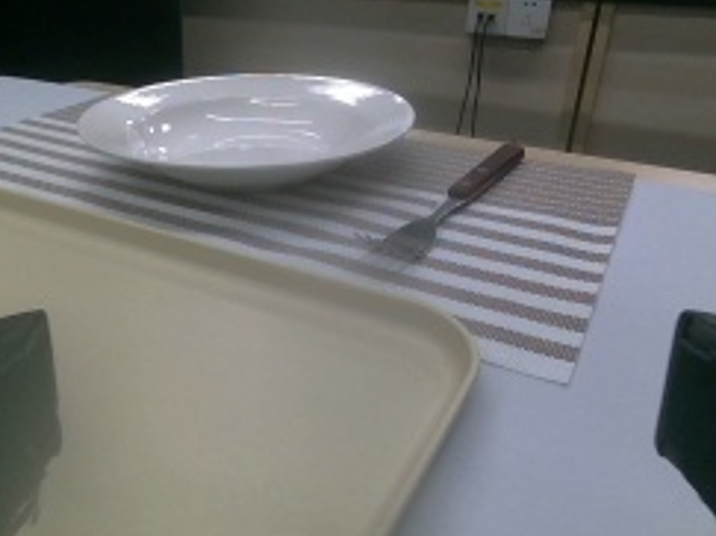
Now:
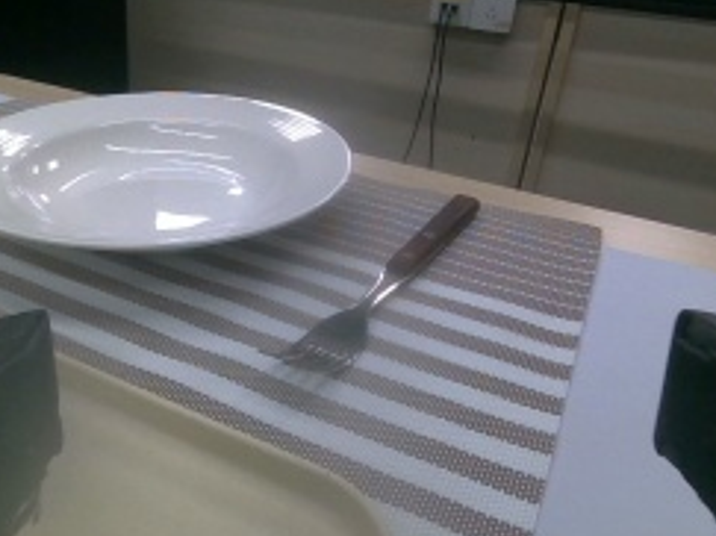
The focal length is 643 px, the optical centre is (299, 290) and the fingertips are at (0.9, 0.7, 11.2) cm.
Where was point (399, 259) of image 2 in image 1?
[458, 187]
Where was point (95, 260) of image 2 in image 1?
[205, 196]
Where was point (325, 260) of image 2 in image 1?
[395, 192]
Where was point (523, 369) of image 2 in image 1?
[566, 256]
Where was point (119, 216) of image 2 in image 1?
[222, 159]
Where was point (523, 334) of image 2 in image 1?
[565, 235]
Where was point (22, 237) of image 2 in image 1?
[149, 171]
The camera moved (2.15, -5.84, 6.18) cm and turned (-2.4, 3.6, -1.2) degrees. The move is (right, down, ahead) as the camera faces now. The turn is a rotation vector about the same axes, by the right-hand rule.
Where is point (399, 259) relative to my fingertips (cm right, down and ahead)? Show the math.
Same point in image 1: (458, 187)
Lens distortion: small
Corrected for the turn = (458, 187) rotated by (2.4, -3.6, 1.2) degrees = (419, 164)
Shift in y = 164 - 259 = -95 px
Pixels from centre = 164 - 290 = -126 px
Depth = (focal length * move down - pixels from centre * move ahead) / shift = (643 * (-5.84) - (-126) * 6.18) / (-95) = (-3755.12 - (-778.68)) / (-95) = -2976.44 / (-95) = 31.3 cm
Right of the camera = (x - centre x) * depth / focal length = (399 - 299) * 31.3 / 643 = 4.9 cm
Down from the camera = (y - centre y) * depth / focal length = (259 - 290) * 31.3 / 643 = -1.5 cm
From the fingertips = (right, down, depth) - fingertips = (4.9, -1.5, 31.3) - (0.9, 0.7, 11.2) = (4.0, -2.2, 20.1) cm
Between the fingers? no
